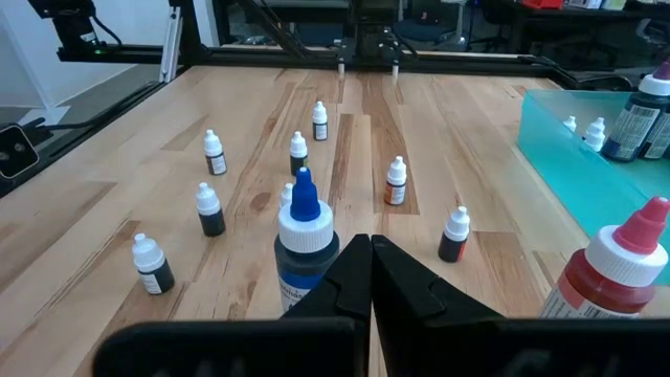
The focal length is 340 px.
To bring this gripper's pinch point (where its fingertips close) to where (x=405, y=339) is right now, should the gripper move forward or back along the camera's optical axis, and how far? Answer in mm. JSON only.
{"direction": "back", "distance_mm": 42}

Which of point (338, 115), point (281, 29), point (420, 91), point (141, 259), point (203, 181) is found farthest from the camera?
point (281, 29)

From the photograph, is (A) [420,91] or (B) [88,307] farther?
(A) [420,91]

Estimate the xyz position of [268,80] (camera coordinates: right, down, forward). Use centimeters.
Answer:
(-13.6, -20.8, 64.1)

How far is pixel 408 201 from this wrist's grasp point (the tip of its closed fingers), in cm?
23.7

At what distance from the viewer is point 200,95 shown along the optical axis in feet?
1.860

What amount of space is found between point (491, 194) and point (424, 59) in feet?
1.521

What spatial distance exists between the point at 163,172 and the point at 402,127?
310 millimetres

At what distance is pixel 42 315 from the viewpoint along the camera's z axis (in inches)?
8.98

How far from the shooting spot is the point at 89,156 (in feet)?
1.309

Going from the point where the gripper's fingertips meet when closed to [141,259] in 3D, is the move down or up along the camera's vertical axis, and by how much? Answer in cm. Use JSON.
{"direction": "down", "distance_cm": 2.8}

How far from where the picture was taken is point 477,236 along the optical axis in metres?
0.301

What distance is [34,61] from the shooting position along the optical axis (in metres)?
1.929

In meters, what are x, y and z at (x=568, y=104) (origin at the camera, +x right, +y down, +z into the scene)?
(0.282, -0.106, 0.416)

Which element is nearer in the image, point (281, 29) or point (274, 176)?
point (274, 176)

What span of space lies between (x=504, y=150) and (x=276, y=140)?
290mm

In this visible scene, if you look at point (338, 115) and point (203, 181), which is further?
point (338, 115)

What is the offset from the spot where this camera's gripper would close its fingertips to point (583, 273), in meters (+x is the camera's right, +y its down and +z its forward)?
(0.108, 0.022, 0.055)

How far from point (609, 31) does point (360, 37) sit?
2791 millimetres

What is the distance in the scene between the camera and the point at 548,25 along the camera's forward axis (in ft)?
7.365

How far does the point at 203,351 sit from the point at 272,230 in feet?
0.888

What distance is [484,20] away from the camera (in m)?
2.831

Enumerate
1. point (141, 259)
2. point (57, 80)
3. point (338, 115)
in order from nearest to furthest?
point (141, 259) < point (338, 115) < point (57, 80)

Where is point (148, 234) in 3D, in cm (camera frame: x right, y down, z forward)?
(-16.8, 3.8, 29.4)

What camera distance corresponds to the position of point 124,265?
0.869ft

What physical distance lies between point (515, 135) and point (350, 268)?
1.525 ft

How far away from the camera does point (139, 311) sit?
23.3 cm
